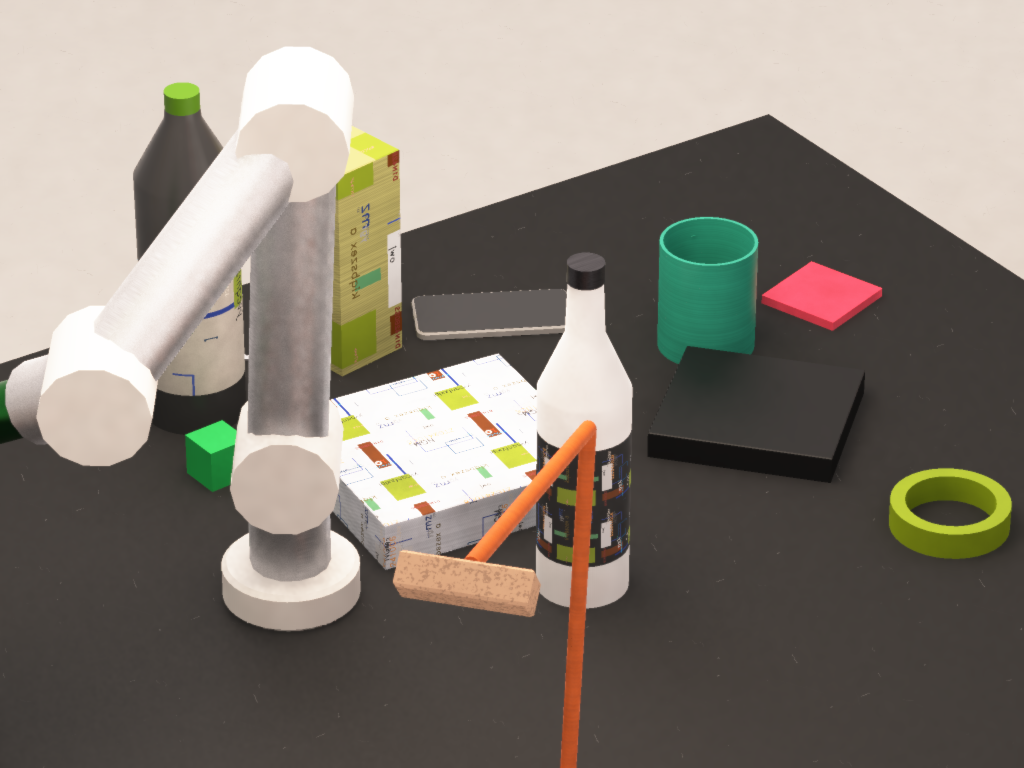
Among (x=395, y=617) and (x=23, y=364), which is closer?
(x=23, y=364)

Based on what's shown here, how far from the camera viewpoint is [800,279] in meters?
3.84

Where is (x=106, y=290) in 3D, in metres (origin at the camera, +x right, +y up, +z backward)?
(-0.515, 0.119, -5.356)

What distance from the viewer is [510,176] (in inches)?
220.99

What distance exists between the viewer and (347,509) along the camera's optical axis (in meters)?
3.50

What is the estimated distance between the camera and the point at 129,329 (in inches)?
123.21

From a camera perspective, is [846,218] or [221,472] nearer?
[221,472]

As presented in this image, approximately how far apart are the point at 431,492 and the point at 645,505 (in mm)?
190

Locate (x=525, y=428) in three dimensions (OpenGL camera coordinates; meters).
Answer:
(0.011, -0.038, -3.558)

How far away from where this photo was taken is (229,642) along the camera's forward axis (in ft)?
11.04

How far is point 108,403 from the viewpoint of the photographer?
10.193 feet

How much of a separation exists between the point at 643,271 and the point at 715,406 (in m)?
0.28

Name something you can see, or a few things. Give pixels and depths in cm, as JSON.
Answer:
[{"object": "mug", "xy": [707, 287], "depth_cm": 368.1}, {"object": "bottle", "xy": [562, 406], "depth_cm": 331.4}]

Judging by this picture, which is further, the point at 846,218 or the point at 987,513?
the point at 846,218

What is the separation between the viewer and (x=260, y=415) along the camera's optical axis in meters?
3.31

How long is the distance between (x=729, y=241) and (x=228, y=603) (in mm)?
626

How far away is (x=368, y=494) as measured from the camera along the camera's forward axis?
3471 mm

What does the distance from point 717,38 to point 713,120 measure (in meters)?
0.25
